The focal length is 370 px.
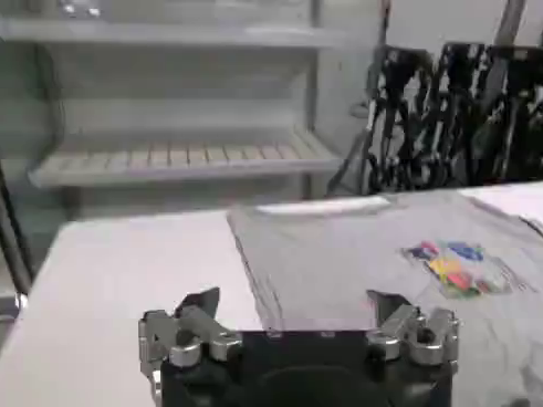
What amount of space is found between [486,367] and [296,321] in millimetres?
220

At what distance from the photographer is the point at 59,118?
4.146 ft

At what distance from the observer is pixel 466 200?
2.624ft

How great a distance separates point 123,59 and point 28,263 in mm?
722

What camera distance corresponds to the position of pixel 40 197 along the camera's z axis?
1.08m

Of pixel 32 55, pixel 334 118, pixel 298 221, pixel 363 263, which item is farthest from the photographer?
pixel 334 118

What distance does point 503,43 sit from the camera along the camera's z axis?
5.930 feet

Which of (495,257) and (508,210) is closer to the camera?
(495,257)

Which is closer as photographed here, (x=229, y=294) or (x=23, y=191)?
(x=229, y=294)

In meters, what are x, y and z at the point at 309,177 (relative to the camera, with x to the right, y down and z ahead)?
(0.160, -0.110, 1.563)

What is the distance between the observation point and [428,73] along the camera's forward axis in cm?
114.1

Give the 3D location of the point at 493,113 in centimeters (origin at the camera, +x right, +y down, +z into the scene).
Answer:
(98.6, -39.9, 161.1)

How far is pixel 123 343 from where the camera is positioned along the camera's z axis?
419 millimetres

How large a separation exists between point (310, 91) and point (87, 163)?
0.85 m

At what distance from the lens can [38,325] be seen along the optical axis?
43.5cm

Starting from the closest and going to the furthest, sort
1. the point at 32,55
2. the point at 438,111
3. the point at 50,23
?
the point at 50,23, the point at 32,55, the point at 438,111

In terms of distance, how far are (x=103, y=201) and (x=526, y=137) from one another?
5.604 feet

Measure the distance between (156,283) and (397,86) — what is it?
110.4cm

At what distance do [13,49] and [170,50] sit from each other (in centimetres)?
46.2

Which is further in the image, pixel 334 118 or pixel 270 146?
pixel 334 118

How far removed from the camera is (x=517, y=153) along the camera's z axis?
1.47 meters

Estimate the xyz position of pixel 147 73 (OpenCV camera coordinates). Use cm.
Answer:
(-43.4, -45.5, 128.1)

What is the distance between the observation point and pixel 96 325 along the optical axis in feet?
1.45
